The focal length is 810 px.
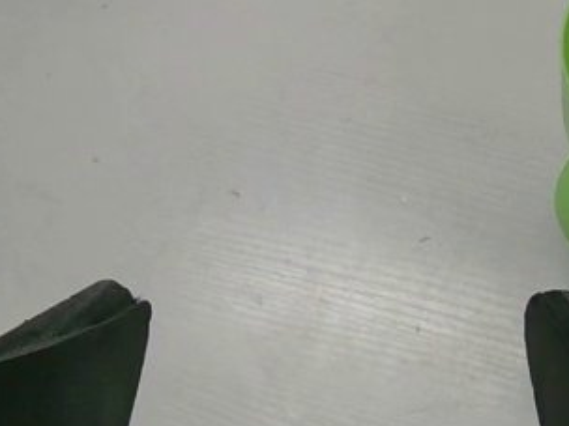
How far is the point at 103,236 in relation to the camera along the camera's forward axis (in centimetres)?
46.7

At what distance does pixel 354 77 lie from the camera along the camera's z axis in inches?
17.78

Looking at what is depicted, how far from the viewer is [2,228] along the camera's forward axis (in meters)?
0.488

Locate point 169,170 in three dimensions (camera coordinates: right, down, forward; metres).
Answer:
(-0.064, -0.024, 0.467)

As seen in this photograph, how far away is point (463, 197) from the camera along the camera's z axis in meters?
0.415

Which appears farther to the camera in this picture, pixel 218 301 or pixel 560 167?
pixel 218 301

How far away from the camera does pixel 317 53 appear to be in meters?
0.463

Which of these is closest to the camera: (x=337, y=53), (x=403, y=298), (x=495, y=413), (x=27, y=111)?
(x=495, y=413)

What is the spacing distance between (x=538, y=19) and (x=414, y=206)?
125mm

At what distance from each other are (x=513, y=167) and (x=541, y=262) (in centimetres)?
5.2

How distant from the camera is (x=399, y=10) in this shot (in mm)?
456

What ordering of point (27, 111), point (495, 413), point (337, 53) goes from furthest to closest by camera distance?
point (27, 111) > point (337, 53) > point (495, 413)

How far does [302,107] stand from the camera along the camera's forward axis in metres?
0.455

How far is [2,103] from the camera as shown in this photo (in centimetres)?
51.3

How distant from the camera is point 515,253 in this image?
399 mm

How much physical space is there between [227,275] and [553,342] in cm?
31.9

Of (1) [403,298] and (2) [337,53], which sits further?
(2) [337,53]

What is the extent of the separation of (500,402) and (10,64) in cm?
36.0

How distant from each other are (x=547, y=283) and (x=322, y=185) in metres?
0.129

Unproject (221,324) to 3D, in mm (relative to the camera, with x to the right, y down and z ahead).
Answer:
(-32, 59, 432)

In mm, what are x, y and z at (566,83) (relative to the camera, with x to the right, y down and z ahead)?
(87, -40, 243)

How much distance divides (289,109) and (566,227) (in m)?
0.165
